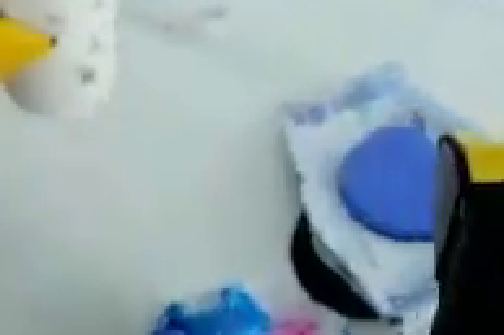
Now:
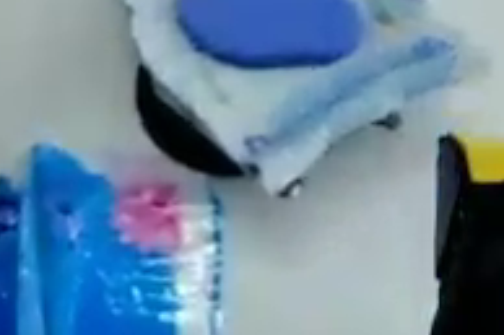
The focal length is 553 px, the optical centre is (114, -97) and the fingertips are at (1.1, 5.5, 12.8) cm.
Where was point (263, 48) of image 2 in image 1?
[408, 224]
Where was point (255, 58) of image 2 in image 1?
[402, 232]
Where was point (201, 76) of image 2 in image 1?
[357, 241]
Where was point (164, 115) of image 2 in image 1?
[317, 268]
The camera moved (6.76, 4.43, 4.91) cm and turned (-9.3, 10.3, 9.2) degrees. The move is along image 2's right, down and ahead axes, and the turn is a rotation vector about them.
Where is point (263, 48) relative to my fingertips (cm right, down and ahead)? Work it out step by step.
Match in image 1: (408, 224)
Lens distortion: too large to triangulate
Depth by eye ≈ 22.2 cm
Right of the camera ≈ 6.3 cm
Down from the camera ≈ 6.1 cm
Offset = (right, down, depth) - fingertips = (6.3, 6.1, 22.2) - (1.1, 5.5, 12.8) = (5.2, 0.6, 9.4) cm
Between the fingers? no
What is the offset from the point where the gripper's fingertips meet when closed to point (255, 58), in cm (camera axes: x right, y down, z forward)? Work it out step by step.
Match in image 1: (402, 232)
Lens distortion: too large to triangulate
Depth by eye ≈ 21.8 cm
Right of the camera ≈ 5.9 cm
Down from the camera ≈ 6.4 cm
Offset = (right, down, depth) - fingertips = (5.9, 6.4, 21.8) - (1.1, 5.5, 12.8) = (4.8, 0.9, 9.0) cm
Between the fingers? no
